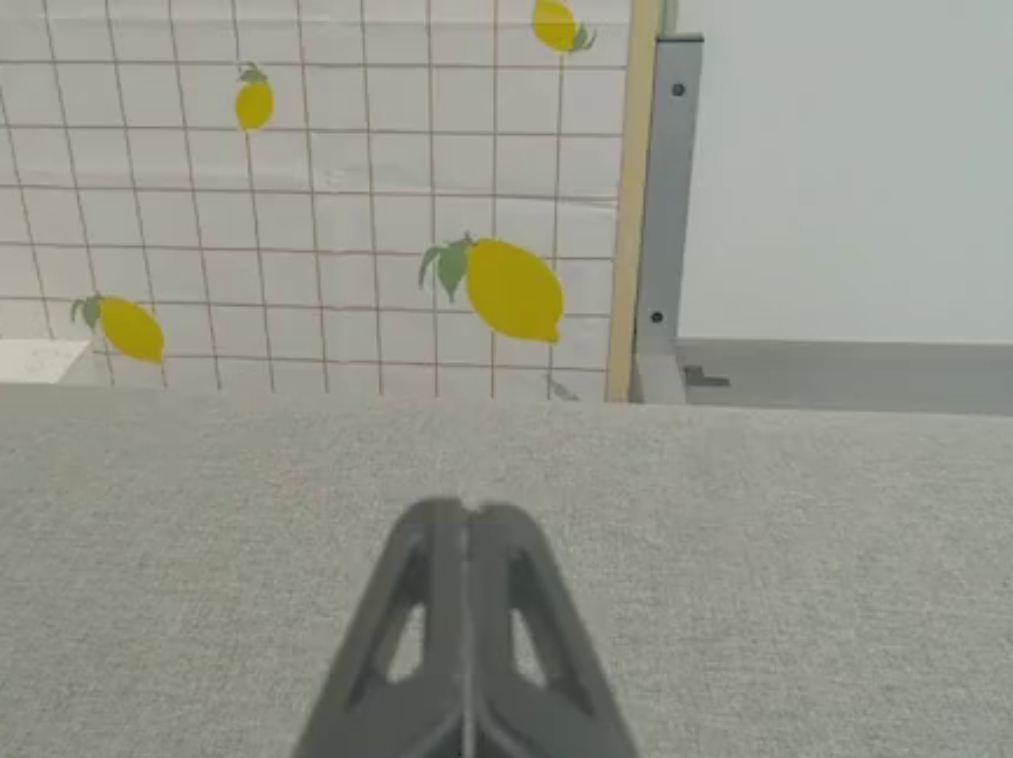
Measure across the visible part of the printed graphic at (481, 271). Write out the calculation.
Real span ≈ 10.8 cm
Opposite edges: (440, 246), (557, 319)
Span in the image = √((557 - 440)² + (319 - 246)²) = 138 px
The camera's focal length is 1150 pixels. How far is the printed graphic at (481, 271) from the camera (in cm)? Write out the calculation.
Depth = focal length · real span / span in the image = 1150 · 10.8 / 138 = 90.0 cm
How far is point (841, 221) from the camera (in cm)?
101.2
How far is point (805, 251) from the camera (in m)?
1.029
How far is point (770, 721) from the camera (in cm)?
29.0
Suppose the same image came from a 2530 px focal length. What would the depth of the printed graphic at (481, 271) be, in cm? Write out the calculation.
Depth = focal length · real span / span in the image = 2530 · 10.8 / 138 = 198.0 cm
